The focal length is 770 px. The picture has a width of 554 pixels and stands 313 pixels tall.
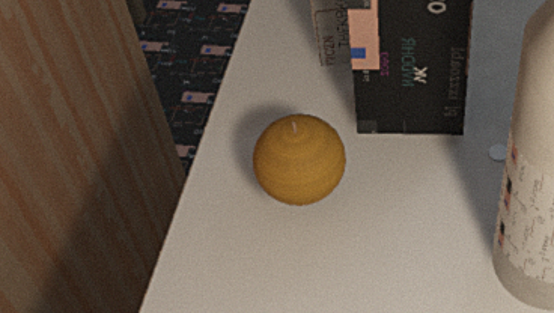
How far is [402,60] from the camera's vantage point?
24.22 inches

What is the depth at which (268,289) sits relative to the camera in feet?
1.995

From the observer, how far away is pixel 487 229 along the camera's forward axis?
2.009ft

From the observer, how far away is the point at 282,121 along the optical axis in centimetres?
62.7

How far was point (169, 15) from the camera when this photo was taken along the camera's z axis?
2119mm

